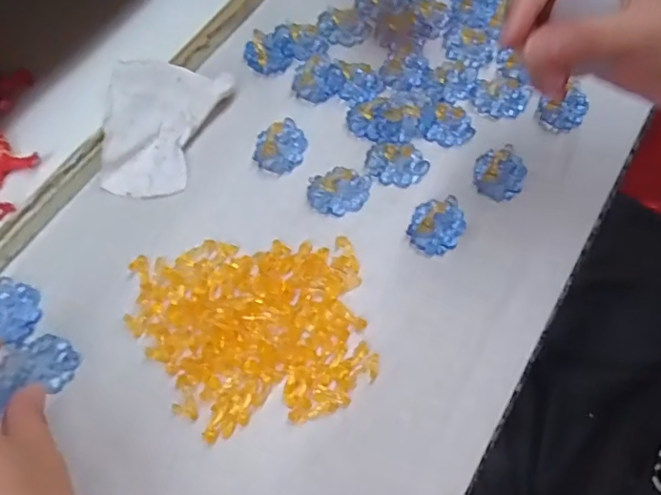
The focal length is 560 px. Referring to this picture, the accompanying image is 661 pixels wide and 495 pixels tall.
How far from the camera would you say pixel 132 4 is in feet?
3.224

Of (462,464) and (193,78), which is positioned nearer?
(462,464)

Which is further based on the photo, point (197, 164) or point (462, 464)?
point (197, 164)

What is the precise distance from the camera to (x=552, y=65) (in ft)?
0.797

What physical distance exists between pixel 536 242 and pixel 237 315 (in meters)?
0.176

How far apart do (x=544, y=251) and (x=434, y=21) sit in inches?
7.18

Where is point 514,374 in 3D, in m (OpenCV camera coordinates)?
(0.098, 0.067, 0.292)

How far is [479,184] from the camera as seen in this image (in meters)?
0.332

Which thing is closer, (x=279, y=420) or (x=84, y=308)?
(x=279, y=420)

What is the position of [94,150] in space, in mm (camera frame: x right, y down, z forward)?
(-141, -59, 351)

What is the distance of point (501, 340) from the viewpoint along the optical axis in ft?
0.981

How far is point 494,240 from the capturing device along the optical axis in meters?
0.322

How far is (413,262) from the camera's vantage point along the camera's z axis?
31.9 cm

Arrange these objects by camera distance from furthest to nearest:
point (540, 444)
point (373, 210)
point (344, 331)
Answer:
1. point (540, 444)
2. point (373, 210)
3. point (344, 331)

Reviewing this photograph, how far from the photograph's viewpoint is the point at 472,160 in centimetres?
34.4

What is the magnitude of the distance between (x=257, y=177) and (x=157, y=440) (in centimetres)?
15.7

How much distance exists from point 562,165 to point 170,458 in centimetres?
27.8

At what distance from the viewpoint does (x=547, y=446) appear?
37.5cm

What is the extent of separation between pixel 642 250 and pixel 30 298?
1.366 feet

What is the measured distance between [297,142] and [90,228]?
13.3 centimetres

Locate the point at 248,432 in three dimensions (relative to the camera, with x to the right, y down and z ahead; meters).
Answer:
(-0.041, 0.093, 0.291)

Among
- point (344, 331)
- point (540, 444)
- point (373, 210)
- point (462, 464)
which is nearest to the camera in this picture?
point (462, 464)

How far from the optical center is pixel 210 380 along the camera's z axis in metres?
0.300
